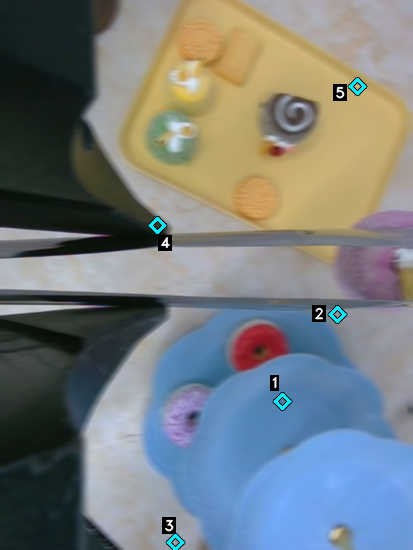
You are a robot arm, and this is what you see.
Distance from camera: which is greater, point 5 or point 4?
Point 5.
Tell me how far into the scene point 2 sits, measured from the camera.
~0.460 metres.
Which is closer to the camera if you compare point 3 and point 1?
Point 1.
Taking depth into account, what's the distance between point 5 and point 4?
~0.430 metres.
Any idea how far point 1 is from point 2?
~0.168 metres.
